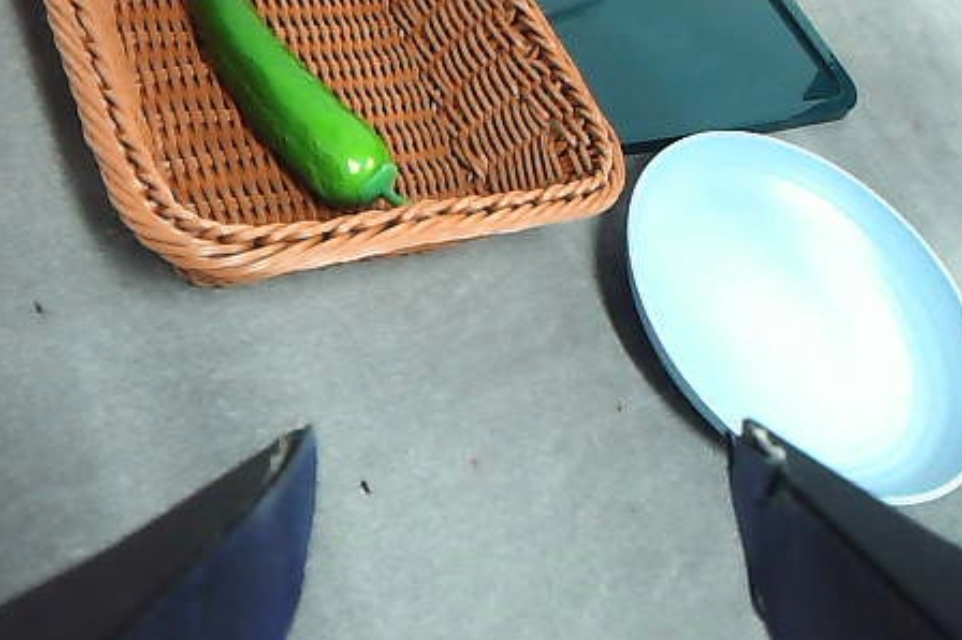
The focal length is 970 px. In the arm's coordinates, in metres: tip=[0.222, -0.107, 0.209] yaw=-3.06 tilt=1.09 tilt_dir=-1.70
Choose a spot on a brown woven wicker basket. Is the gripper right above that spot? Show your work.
Brown woven wicker basket: pixel (531, 97)
Where the gripper would land: below the image
Error right in the image ≈ 0.060 m
Error up in the image ≈ 0.251 m
Image right, in the arm's axes = (cos(yaw), sin(yaw)) = (cos(-3.06), sin(-3.06)) = (-0.997, -0.082)
Image up, in the arm's axes = (-sin(yaw), cos(yaw)) = (0.082, -0.997)
Move = error right × image right + error up × image up = 0.060 × (-0.997, -0.082) + 0.251 × (0.082, -0.997) = (-0.039, -0.255) m
New position = tip + move = (0.222, -0.107) + (-0.039, -0.255) = (0.183, -0.362) m
Length of the move = √((-0.039)² + (-0.255)²) = 0.258 m
Lined up (within 0.02 m)? 0.258 ≥ 0.02, so no
